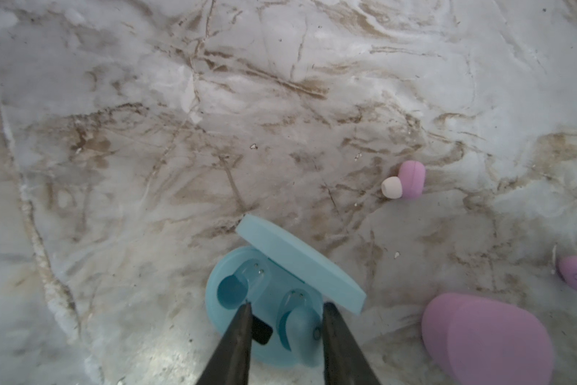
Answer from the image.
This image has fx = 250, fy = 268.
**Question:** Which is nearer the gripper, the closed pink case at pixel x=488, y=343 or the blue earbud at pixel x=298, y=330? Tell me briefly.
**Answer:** The blue earbud sits closer.

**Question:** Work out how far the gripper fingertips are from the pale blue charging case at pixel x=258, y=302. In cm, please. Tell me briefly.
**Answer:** It measures 2.4 cm.

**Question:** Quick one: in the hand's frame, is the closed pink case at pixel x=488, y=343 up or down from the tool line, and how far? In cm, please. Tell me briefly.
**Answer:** Move the gripper 3.2 cm down.

